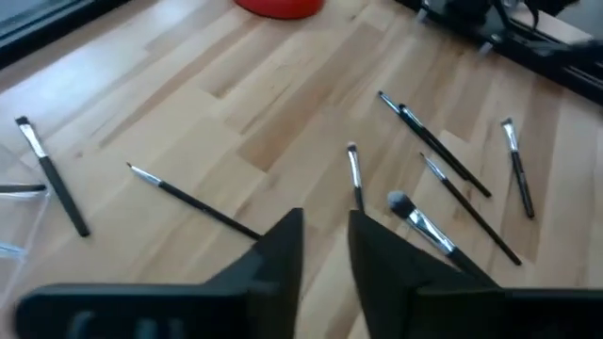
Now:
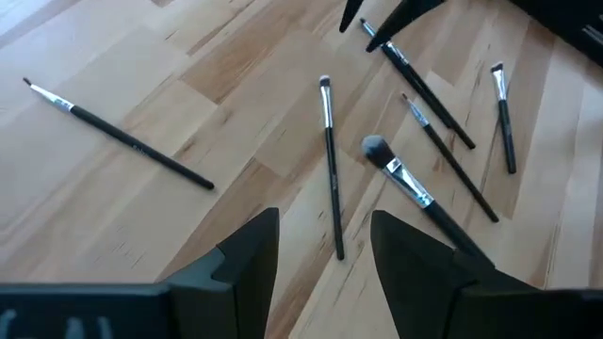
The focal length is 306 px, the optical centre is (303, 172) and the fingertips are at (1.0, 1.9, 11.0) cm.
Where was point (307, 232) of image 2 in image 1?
[344, 277]
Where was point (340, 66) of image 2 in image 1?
[364, 133]
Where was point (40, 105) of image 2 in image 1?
[136, 182]
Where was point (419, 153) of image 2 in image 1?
[439, 204]
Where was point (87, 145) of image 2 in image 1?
[169, 210]
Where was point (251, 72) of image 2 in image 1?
[290, 144]
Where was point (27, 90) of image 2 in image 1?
[128, 171]
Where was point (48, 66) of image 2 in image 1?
[141, 151]
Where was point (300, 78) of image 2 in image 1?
[330, 146]
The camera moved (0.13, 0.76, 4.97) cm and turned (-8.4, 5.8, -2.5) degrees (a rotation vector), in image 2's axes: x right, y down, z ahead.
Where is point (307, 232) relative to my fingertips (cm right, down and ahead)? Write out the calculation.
Match in image 1: (344, 277)
Lens distortion: small
Without the rotation = (344, 277) rotated by (8.4, -5.8, 2.5) degrees = (308, 229)
Disparity in y = 229 - 232 = -3 px, too small to triangulate
Depth by eye ≈ 21.9 cm
Right of the camera = (x - centre x) · depth / focal length = (307 - 303) · 21.9 / 306 = 0.3 cm
Down from the camera = (y - centre y) · depth / focal length = (232 - 172) · 21.9 / 306 = 4.3 cm
From the fingertips = (right, down, depth) - fingertips = (0.3, 4.3, 21.9) - (1.0, 1.9, 11.0) = (-0.7, 2.4, 10.9) cm
If I closed now, would that point be between the fingertips? no
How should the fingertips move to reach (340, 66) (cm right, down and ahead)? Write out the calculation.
Match in image 1: (364, 133)
Lens distortion: small
Without the rotation = (364, 133) rotated by (8.4, -5.8, 2.5) degrees = (336, 89)
Disparity in y = 89 - 66 = 23 px
Pixels from centre = 89 - 172 = -83 px
Depth = (focal length · move down - pixels from centre · move ahead) / disparity = (306 · 0.76 - (-83) · 4.97) / 23 = (232.56 - (-412.51)) / 23 = 645.07 / 23 = 28.0 cm
Right of the camera = (x - centre x) · depth / focal length = (340 - 303) · 28.0 / 306 = 3.4 cm
Down from the camera = (y - centre y) · depth / focal length = (66 - 172) · 28.0 / 306 = -9.7 cm
From the fingertips = (right, down, depth) - fingertips = (3.4, -9.7, 28.0) - (1.0, 1.9, 11.0) = (2.4, -11.6, 17.0) cm
If I closed now, would that point be between the fingertips? no
